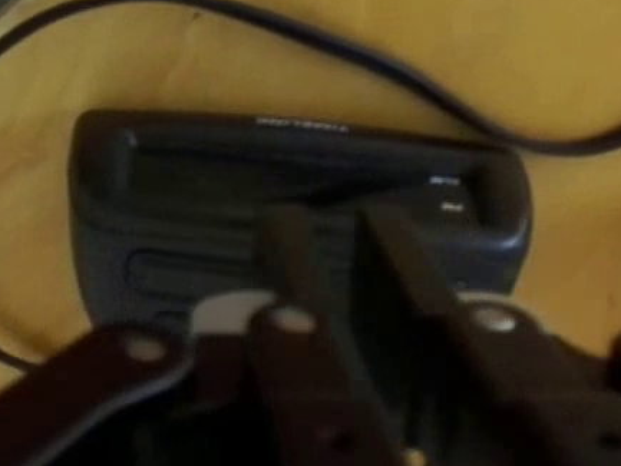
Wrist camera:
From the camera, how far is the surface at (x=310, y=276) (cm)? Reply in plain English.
14.4 centimeters from the camera.
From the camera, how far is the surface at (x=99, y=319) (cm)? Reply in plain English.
23.0 centimeters from the camera.
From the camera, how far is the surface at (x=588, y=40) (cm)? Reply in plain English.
24.5 centimeters from the camera.
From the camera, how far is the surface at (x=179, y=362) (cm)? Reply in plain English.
11.7 centimeters from the camera.
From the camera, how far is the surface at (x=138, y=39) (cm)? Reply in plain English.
23.6 centimeters from the camera.
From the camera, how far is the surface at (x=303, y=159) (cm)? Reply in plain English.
23.8 centimeters from the camera.
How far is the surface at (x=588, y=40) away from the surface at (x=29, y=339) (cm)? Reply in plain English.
Roughly 15.5 centimeters.
